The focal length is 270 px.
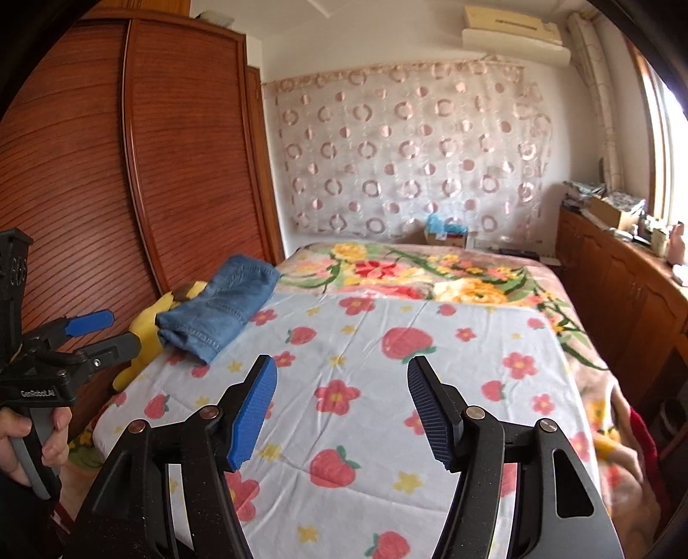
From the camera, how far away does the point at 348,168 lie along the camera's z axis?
190.9cm

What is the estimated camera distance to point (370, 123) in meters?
1.672

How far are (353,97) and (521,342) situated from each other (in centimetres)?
199.6

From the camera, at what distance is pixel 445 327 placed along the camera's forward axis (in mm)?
466

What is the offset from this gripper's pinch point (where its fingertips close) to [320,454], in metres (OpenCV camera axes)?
(-0.023, 0.151, 0.154)

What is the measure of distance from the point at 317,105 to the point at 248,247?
1.378m

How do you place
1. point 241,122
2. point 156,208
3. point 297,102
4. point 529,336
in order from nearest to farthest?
point 529,336 < point 156,208 < point 241,122 < point 297,102

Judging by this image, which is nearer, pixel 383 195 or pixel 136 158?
pixel 136 158

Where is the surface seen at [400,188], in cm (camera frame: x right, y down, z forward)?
(46.6, -84.0, 188.4)

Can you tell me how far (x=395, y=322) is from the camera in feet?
1.618

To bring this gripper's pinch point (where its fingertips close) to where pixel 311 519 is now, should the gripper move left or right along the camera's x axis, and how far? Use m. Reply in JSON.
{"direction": "left", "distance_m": 0.030}

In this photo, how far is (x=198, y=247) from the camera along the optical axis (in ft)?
3.006

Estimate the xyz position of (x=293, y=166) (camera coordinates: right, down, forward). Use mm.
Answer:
(-386, -1107, 2013)

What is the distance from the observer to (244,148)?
3.526 ft

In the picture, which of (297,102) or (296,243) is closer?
(297,102)

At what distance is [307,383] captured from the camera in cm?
38.6

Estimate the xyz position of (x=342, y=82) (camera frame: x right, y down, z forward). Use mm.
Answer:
(25, -1641, 1538)

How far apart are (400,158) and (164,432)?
2.075m

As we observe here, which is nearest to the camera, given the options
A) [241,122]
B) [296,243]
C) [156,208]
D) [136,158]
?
[136,158]

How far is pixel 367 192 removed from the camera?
197.0 cm

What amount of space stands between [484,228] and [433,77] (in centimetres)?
122.4

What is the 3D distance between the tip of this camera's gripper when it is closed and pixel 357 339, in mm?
338

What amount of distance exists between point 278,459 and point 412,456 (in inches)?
6.37

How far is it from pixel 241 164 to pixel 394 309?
40.56 inches

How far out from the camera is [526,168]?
1437mm

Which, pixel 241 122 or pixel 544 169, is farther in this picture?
pixel 544 169

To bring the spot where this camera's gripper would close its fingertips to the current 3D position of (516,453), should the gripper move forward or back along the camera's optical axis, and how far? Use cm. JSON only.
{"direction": "back", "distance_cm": 6.6}
